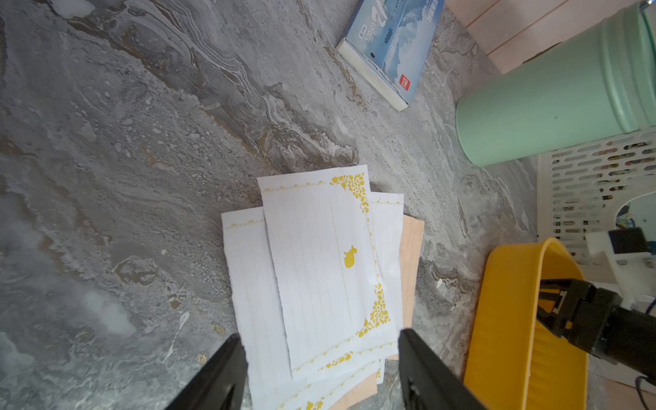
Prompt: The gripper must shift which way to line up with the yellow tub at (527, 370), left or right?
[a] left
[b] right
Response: b

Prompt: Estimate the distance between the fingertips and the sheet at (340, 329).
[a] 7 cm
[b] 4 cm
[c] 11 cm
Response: c

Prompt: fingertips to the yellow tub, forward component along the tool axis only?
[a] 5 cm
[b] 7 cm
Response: b

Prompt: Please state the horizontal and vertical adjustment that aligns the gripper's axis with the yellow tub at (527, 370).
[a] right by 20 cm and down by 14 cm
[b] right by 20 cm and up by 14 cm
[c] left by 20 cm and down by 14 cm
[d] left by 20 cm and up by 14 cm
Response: a

